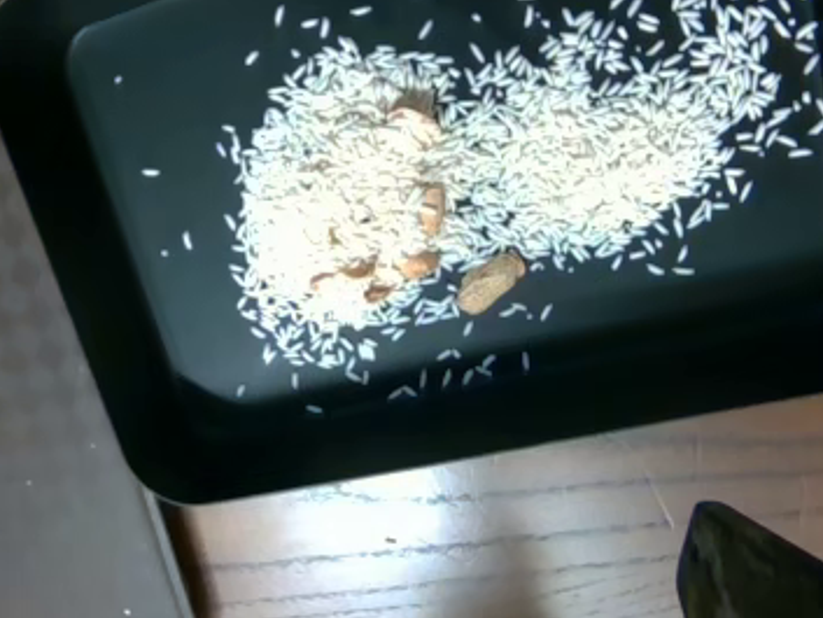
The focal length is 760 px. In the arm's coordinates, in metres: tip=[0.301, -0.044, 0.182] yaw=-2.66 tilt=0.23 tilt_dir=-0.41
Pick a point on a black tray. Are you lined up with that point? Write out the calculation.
Black tray: pixel (817, 311)
Spot straight below the gripper: (405, 262)
Offset right in the image ≈ 0.142 m
Offset up in the image ≈ -0.013 m
Image right, in the arm's axes = (cos(yaw), sin(yaw)) = (cos(-2.66), sin(-2.66)) = (-0.886, -0.463)
Image up, in the arm's axes = (-sin(yaw), cos(yaw)) = (0.463, -0.886)
Move = offset right × image right + offset up × image up = 0.142 × (-0.886, -0.463) + (-0.013) × (0.463, -0.886) = (-0.132, -0.054) m
New position = tip + move = (0.301, -0.044) + (-0.132, -0.054) = (0.169, -0.098) m
Distance to move = √((-0.132)² + (-0.054)²) = 0.143 m
Lined up (within 0.02 m)? 0.143 ≥ 0.02, so no
